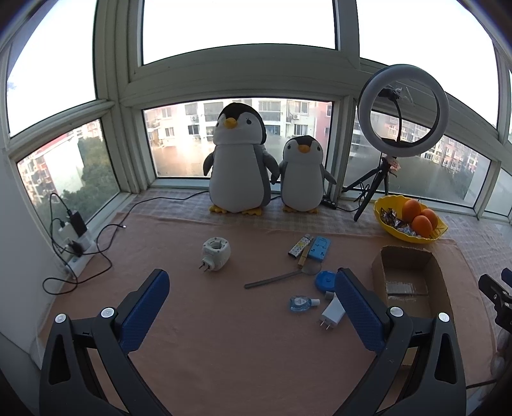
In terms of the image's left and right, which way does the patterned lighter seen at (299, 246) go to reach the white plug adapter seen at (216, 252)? left
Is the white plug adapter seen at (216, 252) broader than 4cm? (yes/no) Yes
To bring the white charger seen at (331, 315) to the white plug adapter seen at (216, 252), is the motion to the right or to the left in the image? left
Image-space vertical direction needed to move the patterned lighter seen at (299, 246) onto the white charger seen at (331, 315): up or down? down
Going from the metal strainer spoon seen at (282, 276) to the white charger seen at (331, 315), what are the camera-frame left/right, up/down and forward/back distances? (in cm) 7.5 to the right, 4.6 down and 9.6 back
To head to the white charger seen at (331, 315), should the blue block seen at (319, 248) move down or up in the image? down
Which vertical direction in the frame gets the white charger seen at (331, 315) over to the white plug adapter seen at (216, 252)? up
